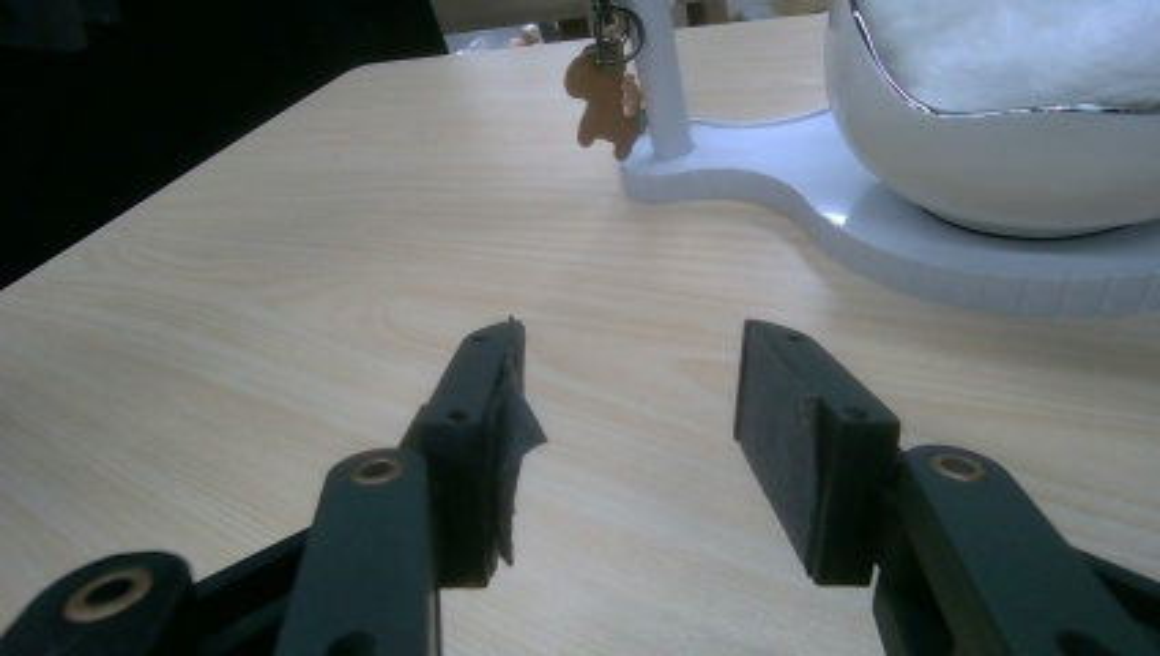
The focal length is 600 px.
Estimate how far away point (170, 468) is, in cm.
24.3
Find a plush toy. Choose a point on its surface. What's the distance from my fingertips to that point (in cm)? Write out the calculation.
Where the fingertips would meet: pixel (625, 362), depth ≈ 11.2 cm
Plush toy: pixel (597, 83), depth ≈ 27.0 cm
Forward = object depth − fingertip depth = 27.0 − 11.2 = 15.8 cm
Right of the fingertips ≈ 0.0 cm
Down from the fingertips ≈ -11.8 cm
Straight-line distance = √(forward² + right² + down²) = √(15.8² + 0.0² + (-11.8)²) = 19.7 cm
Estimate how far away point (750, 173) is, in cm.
26.4
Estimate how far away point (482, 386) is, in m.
0.083
